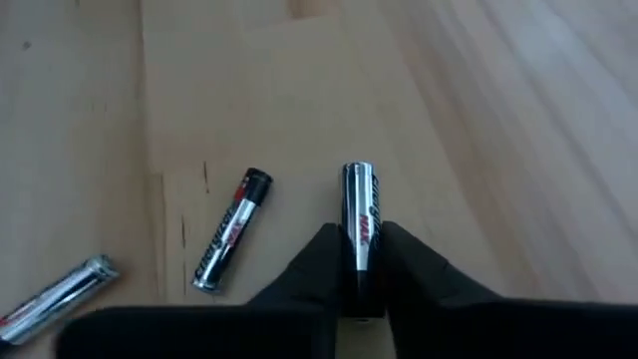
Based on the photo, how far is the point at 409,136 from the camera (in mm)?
122

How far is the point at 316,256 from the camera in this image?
0.079 metres

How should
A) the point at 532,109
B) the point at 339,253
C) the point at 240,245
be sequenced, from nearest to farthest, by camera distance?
1. the point at 339,253
2. the point at 240,245
3. the point at 532,109

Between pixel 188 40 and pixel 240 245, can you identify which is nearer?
pixel 240 245

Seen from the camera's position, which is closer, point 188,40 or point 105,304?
point 105,304

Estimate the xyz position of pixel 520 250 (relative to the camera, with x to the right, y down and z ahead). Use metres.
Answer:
(0.065, 0.023, 0.105)

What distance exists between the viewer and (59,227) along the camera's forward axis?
0.108 m

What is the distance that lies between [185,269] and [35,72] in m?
0.109

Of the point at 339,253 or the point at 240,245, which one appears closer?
the point at 339,253

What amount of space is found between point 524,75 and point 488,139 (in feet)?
0.122

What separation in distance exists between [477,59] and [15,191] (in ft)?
0.601

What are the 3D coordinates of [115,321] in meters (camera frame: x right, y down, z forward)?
(-0.023, 0.016, 0.036)

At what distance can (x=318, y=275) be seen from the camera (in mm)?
69

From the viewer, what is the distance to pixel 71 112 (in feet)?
0.412

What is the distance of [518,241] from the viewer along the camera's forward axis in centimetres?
10.6

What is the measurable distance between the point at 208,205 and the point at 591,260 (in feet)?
0.417

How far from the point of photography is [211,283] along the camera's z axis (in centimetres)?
9.6

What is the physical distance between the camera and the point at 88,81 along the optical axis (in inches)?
5.17

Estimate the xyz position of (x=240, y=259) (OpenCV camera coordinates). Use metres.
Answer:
(-0.026, 0.025, 0.104)

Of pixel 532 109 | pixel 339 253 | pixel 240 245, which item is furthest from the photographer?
pixel 532 109

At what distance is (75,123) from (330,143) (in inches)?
3.88

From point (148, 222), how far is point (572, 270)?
0.457ft

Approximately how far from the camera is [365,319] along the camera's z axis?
0.295ft
